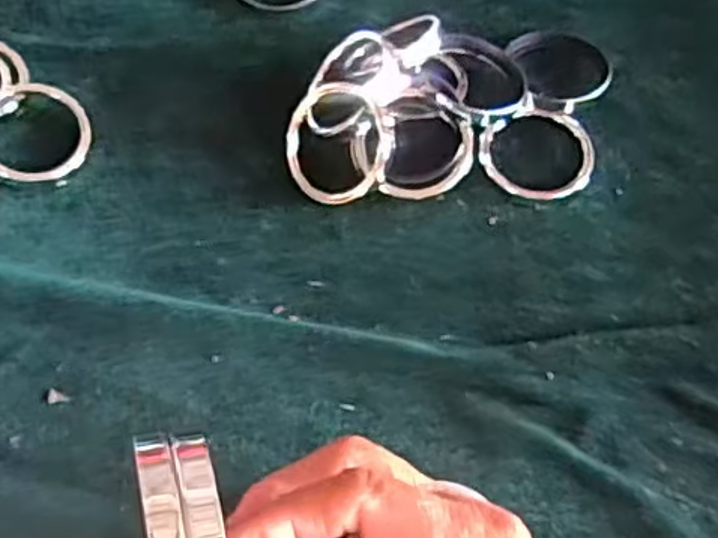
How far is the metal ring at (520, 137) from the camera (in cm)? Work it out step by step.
Opposite edges: (476, 155), (595, 155)
Physical span ~ 7.1 cm
Span in the image = 595 - 476 = 119 px
Focal length ~ 850 px
Depth = focal length * physical span / span in the image = 850 * 7.1 / 119 = 50.7 cm
